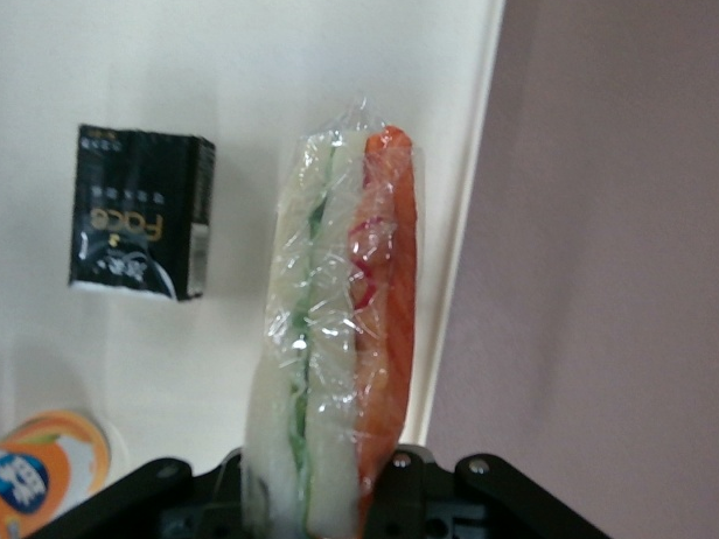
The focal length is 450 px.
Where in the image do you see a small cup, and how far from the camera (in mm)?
(36, 477), 186 mm

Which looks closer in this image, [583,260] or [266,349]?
[266,349]

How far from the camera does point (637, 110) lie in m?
0.207

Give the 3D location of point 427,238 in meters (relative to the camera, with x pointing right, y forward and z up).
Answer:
(0.032, 0.213, 0.015)

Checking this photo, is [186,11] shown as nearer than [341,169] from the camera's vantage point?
No

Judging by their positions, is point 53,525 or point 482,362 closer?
point 53,525

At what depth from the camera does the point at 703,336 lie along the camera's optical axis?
8.37 inches

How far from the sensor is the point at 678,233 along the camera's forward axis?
8.26 inches

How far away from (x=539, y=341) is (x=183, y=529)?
0.580 feet

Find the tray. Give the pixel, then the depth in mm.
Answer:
(222, 57), 213 mm

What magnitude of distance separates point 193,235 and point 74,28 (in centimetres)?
12.1

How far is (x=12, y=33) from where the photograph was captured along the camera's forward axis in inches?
8.56

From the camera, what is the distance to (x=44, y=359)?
0.744 ft

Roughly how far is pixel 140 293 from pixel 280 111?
0.104 metres

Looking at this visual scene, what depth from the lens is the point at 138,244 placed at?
0.624ft

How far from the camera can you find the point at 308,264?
0.110 m

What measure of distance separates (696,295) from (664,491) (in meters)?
0.098

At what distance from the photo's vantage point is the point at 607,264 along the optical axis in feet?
0.697

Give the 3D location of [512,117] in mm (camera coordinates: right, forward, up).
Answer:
(72, 210, 72)
